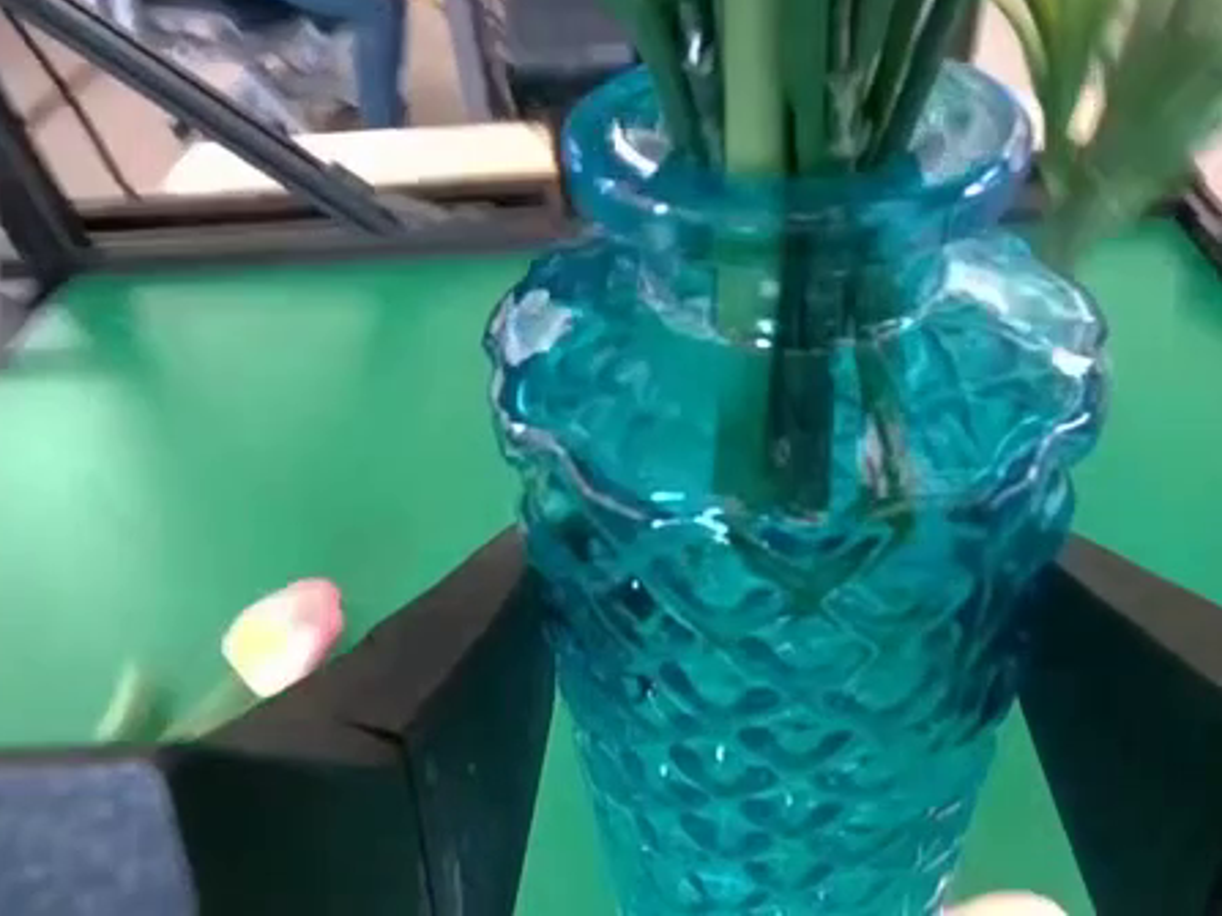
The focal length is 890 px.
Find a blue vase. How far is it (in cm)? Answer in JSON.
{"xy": [799, 373], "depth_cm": 7.0}
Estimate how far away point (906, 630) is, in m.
0.075
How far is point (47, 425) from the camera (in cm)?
47.6
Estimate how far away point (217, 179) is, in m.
0.647
